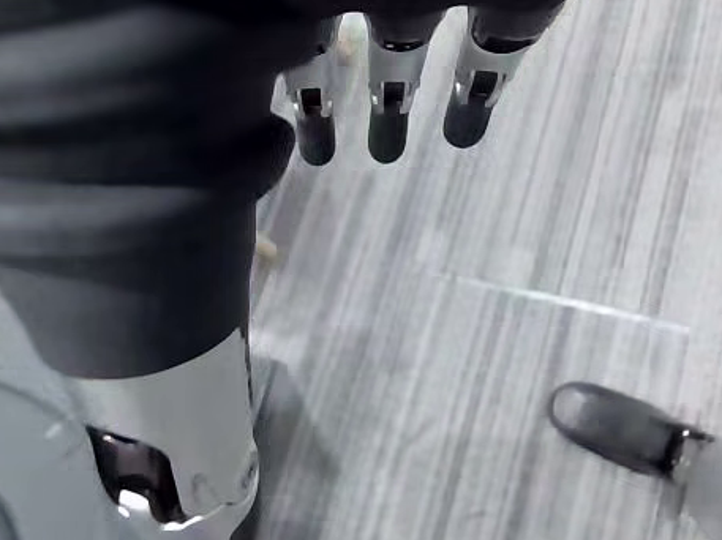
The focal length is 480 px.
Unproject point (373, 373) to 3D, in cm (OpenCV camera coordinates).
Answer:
(1.6, 13.6, 62.8)

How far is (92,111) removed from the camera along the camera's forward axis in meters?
0.04

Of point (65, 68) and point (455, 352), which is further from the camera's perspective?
point (455, 352)

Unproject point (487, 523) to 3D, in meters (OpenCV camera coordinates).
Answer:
(0.140, 0.283, 0.544)

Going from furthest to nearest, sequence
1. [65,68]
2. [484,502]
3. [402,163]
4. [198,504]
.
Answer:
1. [402,163]
2. [484,502]
3. [198,504]
4. [65,68]

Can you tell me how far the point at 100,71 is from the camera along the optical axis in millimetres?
41

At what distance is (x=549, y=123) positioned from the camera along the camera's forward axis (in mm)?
651

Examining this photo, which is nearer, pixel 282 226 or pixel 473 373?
pixel 473 373

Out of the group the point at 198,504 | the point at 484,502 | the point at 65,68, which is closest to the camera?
the point at 65,68

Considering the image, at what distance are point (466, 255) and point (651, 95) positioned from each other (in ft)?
1.00

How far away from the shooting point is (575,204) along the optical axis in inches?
24.03

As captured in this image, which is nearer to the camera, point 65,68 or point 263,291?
point 65,68

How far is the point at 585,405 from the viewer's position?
0.54 meters

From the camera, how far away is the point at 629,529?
1.663 feet

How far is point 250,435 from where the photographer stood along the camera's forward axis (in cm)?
7.3

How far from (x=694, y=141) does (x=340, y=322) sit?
0.49 m

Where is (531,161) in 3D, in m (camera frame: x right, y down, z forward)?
(0.225, -0.144, 0.643)

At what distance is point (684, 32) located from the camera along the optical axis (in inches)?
24.77

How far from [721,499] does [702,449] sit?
0.310 ft

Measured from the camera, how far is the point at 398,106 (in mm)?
156

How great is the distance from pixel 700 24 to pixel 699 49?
3.9 centimetres

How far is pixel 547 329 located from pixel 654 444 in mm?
153

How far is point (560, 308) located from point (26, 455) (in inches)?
21.66
